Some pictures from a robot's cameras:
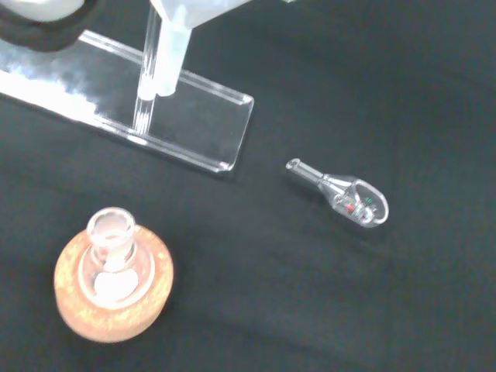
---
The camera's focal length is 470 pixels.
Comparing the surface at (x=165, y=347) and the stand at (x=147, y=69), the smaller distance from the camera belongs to the surface at (x=165, y=347).
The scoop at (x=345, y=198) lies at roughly 45.1 centimeters from the camera.
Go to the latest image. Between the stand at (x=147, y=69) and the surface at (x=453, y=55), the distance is 44.4 centimeters.
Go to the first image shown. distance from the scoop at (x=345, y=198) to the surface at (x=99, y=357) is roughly 25.3 centimeters
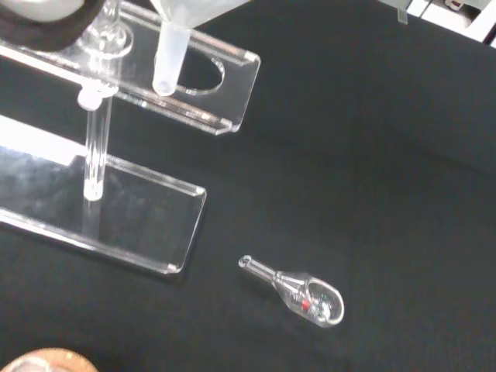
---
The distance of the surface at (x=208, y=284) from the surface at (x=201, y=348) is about 5.7 centimeters.
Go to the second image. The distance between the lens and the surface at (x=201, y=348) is 39.5 centimeters.
